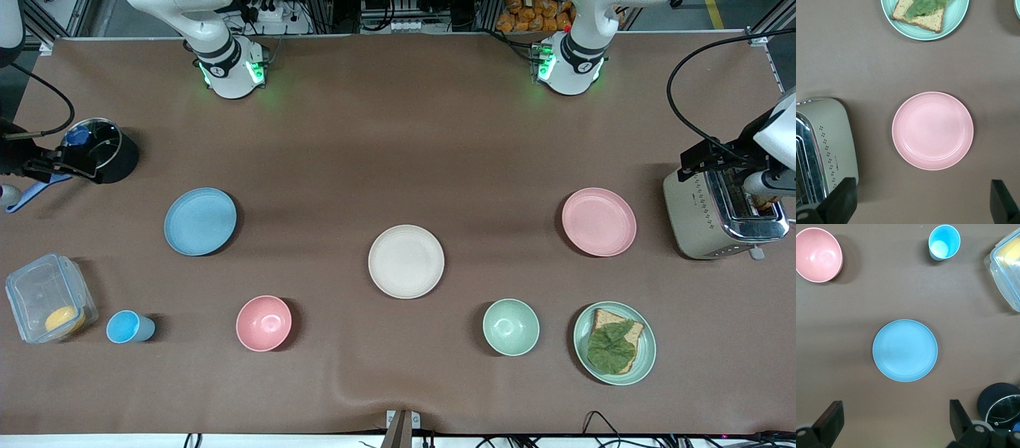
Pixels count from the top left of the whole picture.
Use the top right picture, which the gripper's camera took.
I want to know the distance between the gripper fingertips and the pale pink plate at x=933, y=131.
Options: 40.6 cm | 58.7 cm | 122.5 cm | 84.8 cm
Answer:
40.6 cm
